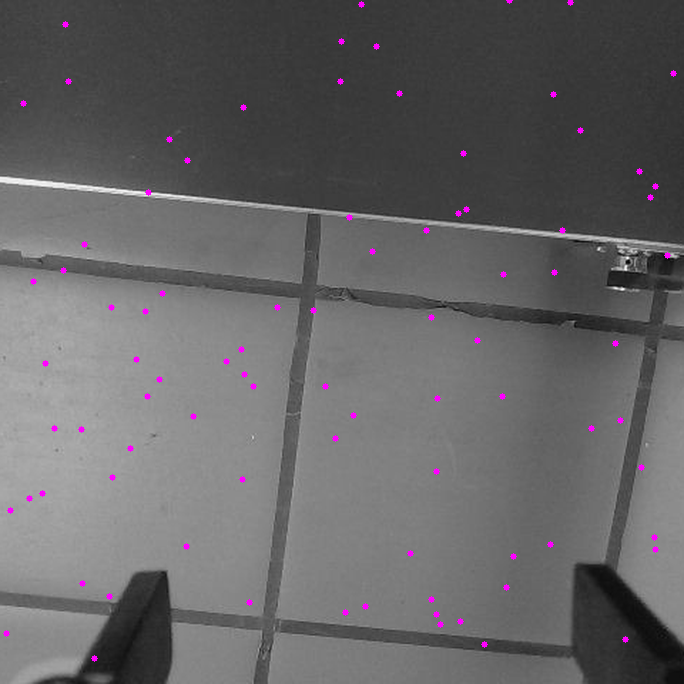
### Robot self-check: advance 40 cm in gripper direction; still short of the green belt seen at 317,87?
Nope

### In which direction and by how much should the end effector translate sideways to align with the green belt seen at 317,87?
Left by 1.3 cm

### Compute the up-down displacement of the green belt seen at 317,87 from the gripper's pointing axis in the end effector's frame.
Up by 17.6 cm

